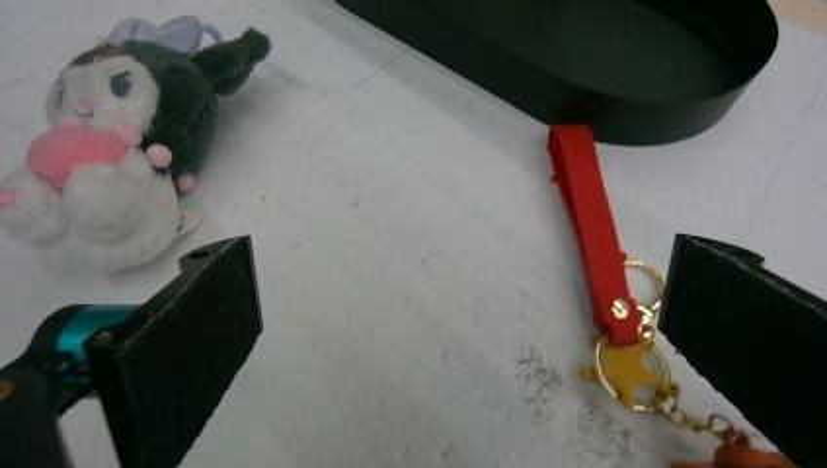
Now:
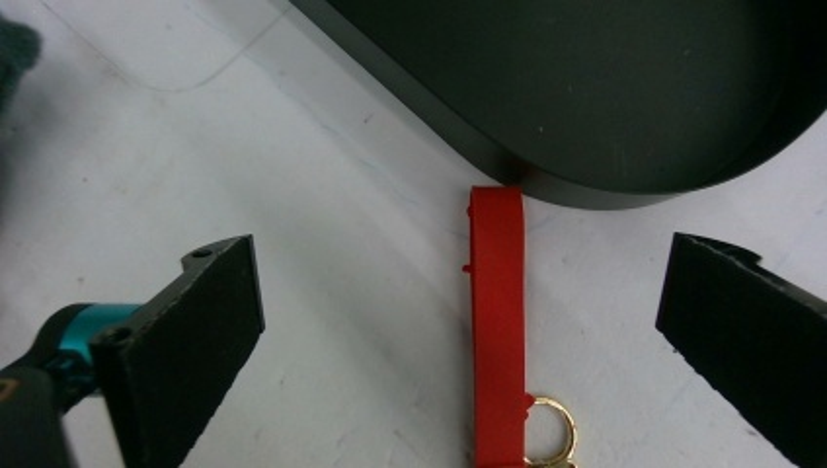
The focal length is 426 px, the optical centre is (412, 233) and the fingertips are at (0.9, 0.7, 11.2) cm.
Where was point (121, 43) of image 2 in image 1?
[298, 67]
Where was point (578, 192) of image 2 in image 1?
[638, 124]
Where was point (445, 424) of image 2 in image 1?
[560, 285]
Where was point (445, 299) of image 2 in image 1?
[541, 201]
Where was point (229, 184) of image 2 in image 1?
[374, 137]
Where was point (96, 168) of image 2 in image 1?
[278, 132]
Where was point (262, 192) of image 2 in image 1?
[398, 141]
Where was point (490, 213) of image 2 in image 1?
[569, 138]
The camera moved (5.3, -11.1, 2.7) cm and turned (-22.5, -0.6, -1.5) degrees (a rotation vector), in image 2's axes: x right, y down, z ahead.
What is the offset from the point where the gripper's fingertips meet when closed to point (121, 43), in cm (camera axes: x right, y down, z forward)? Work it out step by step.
Same point in image 1: (298, 67)
Lens distortion: small
Corrected for the turn = (298, 67) rotated by (22.5, 0.6, 1.5) degrees = (279, -179)
Parallax in y = -179 - 43 = -222 px
Pixels from centre = -179 - 233 = -412 px
Depth = (focal length * move down - pixels from centre * move ahead) / parallax = (426 * (-11.1) - (-412) * 2.7) / (-222) = (-4728.6 - (-1112.4)) / (-222) = -3616.2 / (-222) = 16.3 cm
Right of the camera ≈ -11.3 cm
Down from the camera ≈ -7.3 cm
Offset = (right, down, depth) - fingertips = (-11.3, -7.3, 16.3) - (0.9, 0.7, 11.2) = (-12.2, -8.0, 5.1) cm
Between the fingers? no
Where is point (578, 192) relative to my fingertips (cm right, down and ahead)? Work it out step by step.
Same point in image 1: (638, 124)
Lens distortion: small
Corrected for the turn = (638, 124) rotated by (22.5, 0.6, 1.5) degrees = (697, -80)
Parallax in y = -80 - 192 = -272 px
Pixels from centre = -80 - 233 = -313 px
Depth = (focal length * move down - pixels from centre * move ahead) / parallax = (426 * (-11.1) - (-313) * 2.7) / (-272) = (-4728.6 - (-845.1)) / (-272) = -3883.5 / (-272) = 14.3 cm
Right of the camera = (x - centre x) * depth / focal length = (578 - 412) * 14.3 / 426 = 5.6 cm
Down from the camera = (y - centre y) * depth / focal length = (192 - 233) * 14.3 / 426 = -1.4 cm
Offset = (right, down, depth) - fingertips = (5.6, -1.4, 14.3) - (0.9, 0.7, 11.2) = (4.7, -2.1, 3.1) cm
Between the fingers? no
